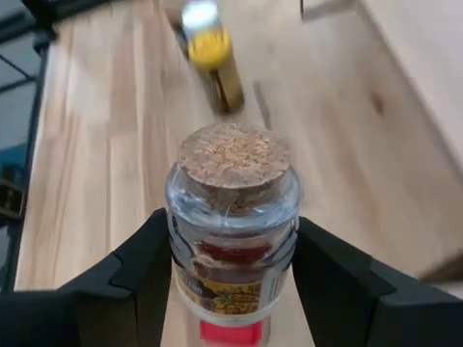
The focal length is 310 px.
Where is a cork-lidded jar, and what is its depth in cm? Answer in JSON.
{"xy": [232, 187], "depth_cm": 7.3}
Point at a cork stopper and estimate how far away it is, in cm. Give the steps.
Location: (234, 154)
Edge pixels: (181, 168), (288, 168)
Apparent span = 288 − 181 = 107 px
Physical span ≈ 2.7 cm
Distance from the camera = focal length × physical span / apparent span = 310 × 2.7 / 107 = 7.8 cm
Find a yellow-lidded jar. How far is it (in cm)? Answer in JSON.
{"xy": [211, 53], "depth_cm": 33.8}
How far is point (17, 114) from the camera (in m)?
1.772
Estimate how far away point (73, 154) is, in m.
0.481
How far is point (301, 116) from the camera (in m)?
0.397
